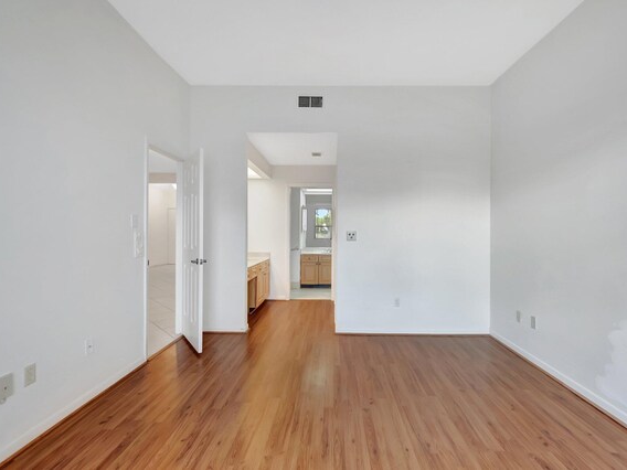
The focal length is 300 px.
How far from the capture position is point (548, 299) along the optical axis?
2649 mm

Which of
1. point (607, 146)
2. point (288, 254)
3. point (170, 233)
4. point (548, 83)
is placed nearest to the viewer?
point (607, 146)

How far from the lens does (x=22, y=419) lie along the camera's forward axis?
185cm

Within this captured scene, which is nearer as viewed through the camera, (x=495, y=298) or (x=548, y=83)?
(x=548, y=83)

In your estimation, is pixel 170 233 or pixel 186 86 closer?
pixel 186 86

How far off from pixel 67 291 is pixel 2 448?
2.90 ft

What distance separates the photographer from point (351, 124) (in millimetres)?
3672

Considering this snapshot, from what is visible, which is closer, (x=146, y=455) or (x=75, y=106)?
(x=146, y=455)

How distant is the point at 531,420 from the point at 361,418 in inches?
45.9

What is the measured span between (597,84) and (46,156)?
3.87m

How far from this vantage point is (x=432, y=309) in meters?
3.67

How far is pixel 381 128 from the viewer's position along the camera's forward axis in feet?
12.0

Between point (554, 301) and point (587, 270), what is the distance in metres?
0.46

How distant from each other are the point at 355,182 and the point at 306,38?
159cm

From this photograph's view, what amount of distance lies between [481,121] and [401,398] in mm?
3267

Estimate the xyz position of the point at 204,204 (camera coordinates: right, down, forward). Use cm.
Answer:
(-134, -37, 380)

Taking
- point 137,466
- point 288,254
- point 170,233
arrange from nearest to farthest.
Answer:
point 137,466, point 288,254, point 170,233

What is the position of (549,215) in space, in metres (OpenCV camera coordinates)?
(2.16, -0.18, 2.64)

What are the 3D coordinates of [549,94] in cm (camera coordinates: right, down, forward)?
(215, -128, 263)

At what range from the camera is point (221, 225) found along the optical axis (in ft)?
12.5

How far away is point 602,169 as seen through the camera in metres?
2.12

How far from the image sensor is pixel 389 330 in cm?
370

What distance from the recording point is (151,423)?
6.74ft
